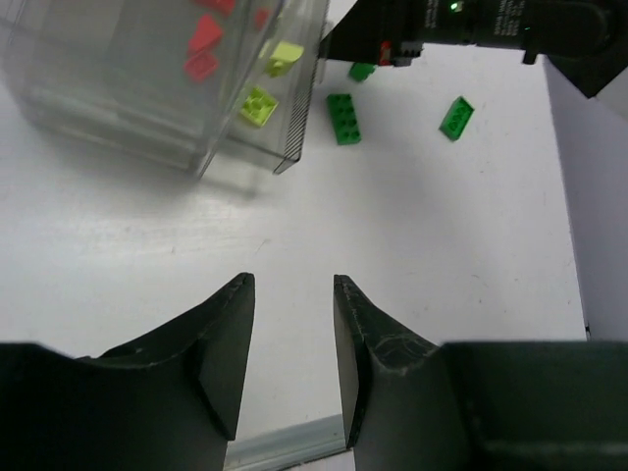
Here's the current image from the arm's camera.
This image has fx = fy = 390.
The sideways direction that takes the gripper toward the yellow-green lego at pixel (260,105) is left.
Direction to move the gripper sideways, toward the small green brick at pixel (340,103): right.
